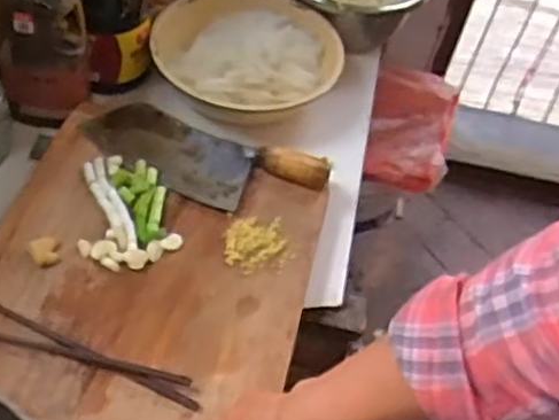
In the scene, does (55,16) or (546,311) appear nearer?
(546,311)

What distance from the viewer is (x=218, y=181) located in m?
0.808

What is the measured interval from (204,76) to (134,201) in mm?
221

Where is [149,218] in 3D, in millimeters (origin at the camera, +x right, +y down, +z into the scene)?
(-135, 9, 769)

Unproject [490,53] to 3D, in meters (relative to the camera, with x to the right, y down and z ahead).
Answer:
(0.594, -0.444, 2.124)

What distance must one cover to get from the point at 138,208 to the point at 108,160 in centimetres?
7.8

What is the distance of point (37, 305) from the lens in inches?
27.22

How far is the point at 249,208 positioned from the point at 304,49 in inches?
10.43

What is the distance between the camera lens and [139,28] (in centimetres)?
90.8

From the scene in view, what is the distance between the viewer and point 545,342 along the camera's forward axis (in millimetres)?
387

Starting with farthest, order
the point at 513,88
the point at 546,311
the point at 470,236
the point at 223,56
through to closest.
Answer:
the point at 513,88, the point at 470,236, the point at 223,56, the point at 546,311

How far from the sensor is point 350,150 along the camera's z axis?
0.948 metres

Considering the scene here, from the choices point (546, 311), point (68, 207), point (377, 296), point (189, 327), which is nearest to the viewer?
point (546, 311)

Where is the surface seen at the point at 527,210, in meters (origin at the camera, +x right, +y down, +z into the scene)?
(0.642, -0.002, 2.005)

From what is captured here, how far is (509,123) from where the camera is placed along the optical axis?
2163 mm

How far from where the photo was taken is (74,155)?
82.2cm

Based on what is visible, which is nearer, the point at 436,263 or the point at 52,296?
the point at 52,296

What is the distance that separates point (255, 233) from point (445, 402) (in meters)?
0.373

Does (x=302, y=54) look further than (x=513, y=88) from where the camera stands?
No

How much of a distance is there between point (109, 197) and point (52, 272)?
10.4 centimetres

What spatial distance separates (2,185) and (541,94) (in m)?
1.743

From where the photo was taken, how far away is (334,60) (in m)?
0.998

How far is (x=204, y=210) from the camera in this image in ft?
2.599
